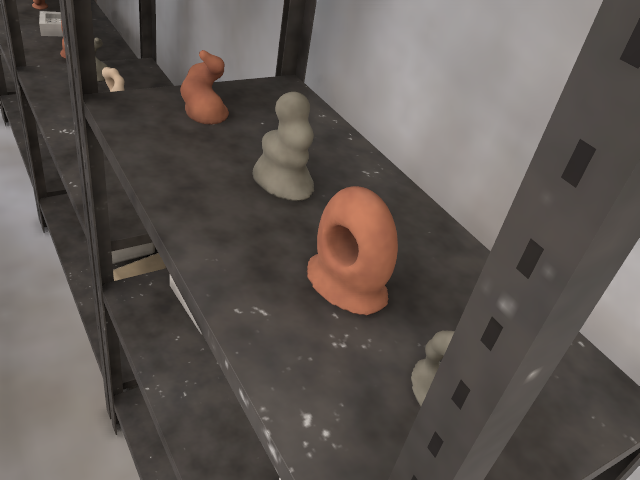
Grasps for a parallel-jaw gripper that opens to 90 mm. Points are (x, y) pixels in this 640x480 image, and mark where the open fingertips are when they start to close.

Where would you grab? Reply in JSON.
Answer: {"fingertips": [[267, 108], [311, 123]]}

